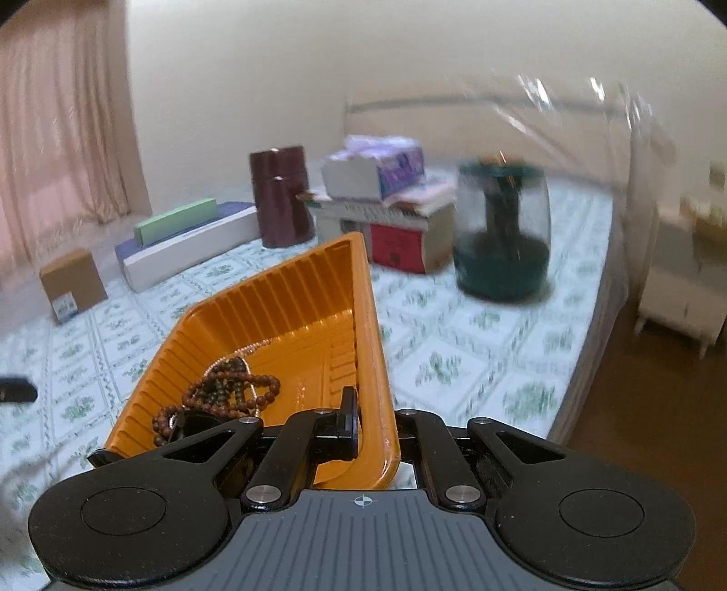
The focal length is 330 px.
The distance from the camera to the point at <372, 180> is 42.0 cm.
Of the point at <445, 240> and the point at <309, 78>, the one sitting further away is the point at <309, 78>.
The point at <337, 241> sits 30.0 cm from the camera.
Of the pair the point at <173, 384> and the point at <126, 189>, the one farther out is the point at <126, 189>.
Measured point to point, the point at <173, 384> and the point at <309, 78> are 187.0 cm apart.
